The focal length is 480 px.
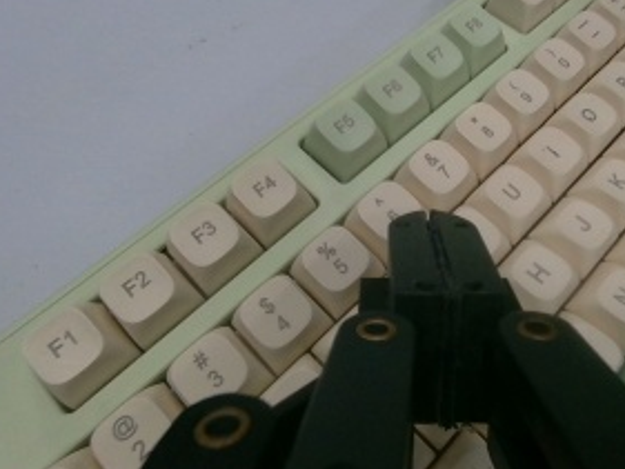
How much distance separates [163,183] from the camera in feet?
0.590

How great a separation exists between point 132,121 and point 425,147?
0.123m

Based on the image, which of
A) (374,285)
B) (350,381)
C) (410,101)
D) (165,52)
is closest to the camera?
(350,381)

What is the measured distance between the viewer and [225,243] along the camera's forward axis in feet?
0.396

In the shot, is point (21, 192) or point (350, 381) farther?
point (21, 192)

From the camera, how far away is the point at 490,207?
0.401 feet

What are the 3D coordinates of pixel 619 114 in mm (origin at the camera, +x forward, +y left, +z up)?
(133, -92, 36)

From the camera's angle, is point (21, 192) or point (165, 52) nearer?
point (21, 192)

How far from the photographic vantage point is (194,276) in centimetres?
12.1

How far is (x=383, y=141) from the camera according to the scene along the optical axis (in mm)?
136

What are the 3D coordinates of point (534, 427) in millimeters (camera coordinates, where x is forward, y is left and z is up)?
(55, -26, -23)

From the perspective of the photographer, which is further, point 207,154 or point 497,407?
point 207,154

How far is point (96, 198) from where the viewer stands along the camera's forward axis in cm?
18.1

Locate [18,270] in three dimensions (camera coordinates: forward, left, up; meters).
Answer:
(0.171, 0.095, -0.012)

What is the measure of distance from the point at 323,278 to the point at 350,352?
5.0 centimetres

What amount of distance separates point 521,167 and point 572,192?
0.051 feet

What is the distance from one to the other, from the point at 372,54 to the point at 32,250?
14.5cm

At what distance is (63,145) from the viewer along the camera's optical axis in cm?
19.5

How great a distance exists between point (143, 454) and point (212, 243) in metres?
0.047

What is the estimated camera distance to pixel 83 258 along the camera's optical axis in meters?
0.169

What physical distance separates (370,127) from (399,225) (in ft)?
0.145

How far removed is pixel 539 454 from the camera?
6.0cm

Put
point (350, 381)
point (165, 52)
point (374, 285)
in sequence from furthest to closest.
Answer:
1. point (165, 52)
2. point (374, 285)
3. point (350, 381)
